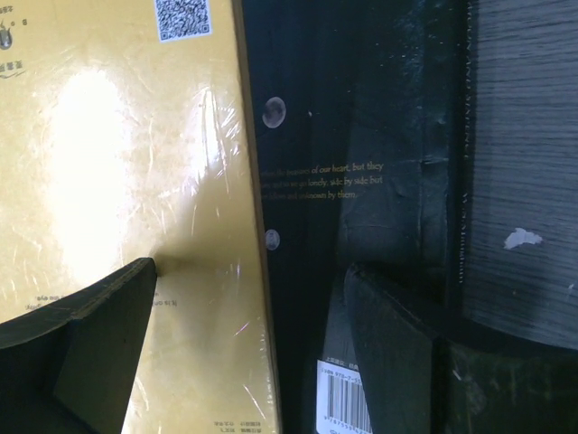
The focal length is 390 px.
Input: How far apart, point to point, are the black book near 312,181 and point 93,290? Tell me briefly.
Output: Measured point to point, the black book near 312,181 and point 93,290 are 0.096 m apart.
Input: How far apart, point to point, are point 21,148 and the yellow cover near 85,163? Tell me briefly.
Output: Measured point to point, point 21,148 and the yellow cover near 85,163 are 0.028 m apart.
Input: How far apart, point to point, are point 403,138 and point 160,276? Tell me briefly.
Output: Measured point to point, point 403,138 and point 160,276 are 0.104 m apart.
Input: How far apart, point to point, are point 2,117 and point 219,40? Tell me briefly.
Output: Measured point to point, point 2,117 and point 219,40 are 0.091 m apart.
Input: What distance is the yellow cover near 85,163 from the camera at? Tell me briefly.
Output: From where the picture was taken, the yellow cover near 85,163 is about 0.143 m away.
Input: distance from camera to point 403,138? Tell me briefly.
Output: In this image, the depth of point 403,138 is roughly 0.143 m.
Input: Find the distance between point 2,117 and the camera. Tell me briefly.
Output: Along the camera's viewing axis, point 2,117 is 0.143 m out.
